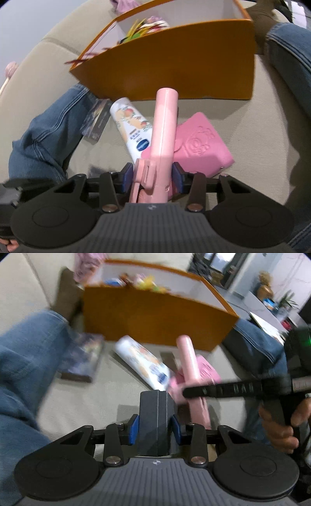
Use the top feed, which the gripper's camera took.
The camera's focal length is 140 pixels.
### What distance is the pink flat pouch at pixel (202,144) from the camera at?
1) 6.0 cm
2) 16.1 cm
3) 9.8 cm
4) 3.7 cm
2

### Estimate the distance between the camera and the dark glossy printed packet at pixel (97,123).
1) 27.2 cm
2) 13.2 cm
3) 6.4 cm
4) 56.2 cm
1

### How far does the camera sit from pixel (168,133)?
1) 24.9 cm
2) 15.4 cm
2

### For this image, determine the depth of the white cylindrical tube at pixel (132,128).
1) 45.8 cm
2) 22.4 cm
2

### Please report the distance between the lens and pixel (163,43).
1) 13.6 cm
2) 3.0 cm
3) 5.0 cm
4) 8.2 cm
1

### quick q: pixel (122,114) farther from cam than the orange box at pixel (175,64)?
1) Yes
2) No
1

